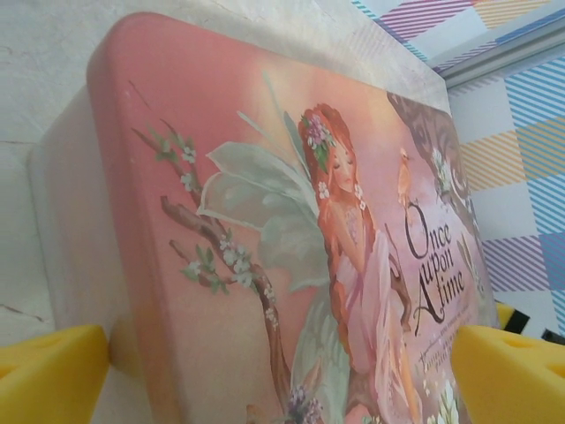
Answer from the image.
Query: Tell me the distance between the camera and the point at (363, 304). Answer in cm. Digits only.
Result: 11.8
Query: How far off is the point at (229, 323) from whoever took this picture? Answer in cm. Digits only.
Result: 7.7
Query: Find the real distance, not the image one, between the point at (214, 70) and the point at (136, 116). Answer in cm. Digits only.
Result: 2.6
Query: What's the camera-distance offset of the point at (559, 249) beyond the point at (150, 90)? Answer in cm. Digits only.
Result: 46.0
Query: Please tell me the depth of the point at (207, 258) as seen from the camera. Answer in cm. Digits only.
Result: 7.3
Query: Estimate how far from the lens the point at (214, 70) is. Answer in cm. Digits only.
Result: 8.6
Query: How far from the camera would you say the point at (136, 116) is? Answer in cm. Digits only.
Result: 7.0
